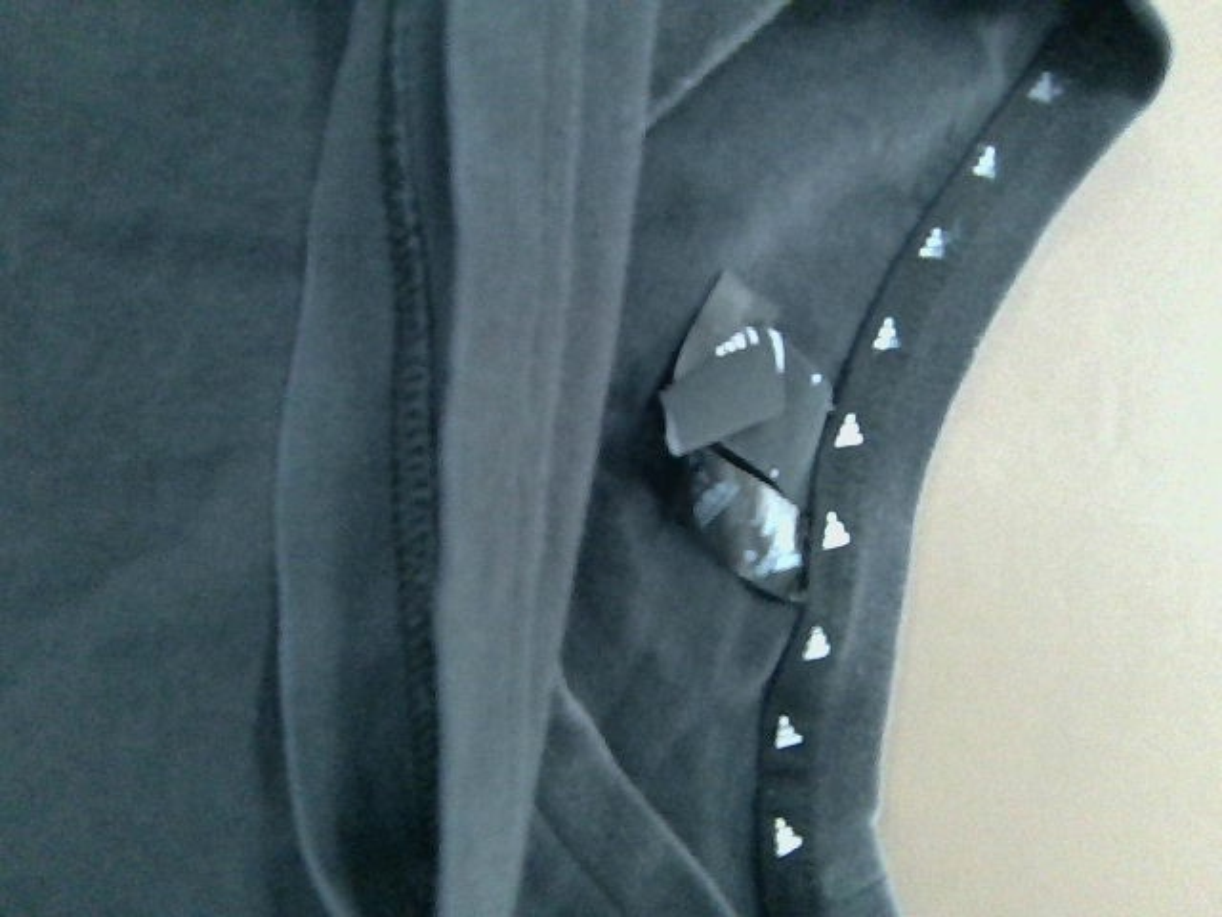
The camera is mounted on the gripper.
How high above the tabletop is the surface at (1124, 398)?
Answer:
It's 0.0 cm up.
